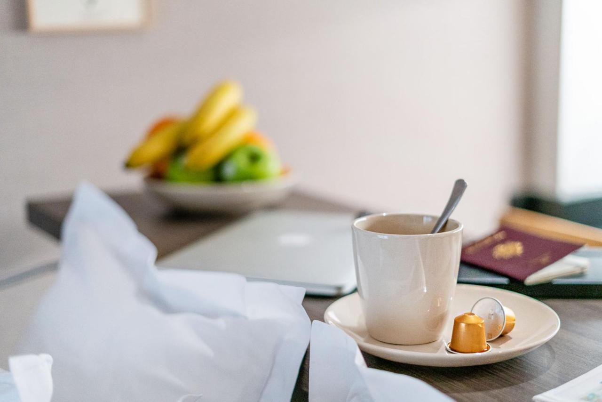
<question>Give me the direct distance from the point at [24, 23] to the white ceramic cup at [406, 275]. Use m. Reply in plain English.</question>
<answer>Around 1.11 m, point to point.</answer>
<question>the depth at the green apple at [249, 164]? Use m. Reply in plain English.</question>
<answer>1.34 m or so.</answer>
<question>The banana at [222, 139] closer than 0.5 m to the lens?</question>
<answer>Nope</answer>
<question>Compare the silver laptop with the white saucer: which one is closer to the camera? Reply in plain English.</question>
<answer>The closer one is the white saucer.</answer>
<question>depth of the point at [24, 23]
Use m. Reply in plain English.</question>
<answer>It's 1.67 m away.</answer>
